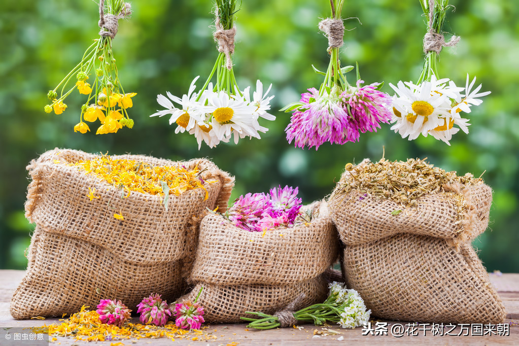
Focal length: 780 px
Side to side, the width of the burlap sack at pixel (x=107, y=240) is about 15.1cm.
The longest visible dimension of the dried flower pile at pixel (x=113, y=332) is 12.8cm.
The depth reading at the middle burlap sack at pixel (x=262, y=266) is 55.6cm.
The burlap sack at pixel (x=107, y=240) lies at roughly 56.1cm from the camera.
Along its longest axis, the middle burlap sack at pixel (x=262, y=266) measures 12.1cm.
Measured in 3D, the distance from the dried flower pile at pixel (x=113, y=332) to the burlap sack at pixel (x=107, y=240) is 6.5cm.
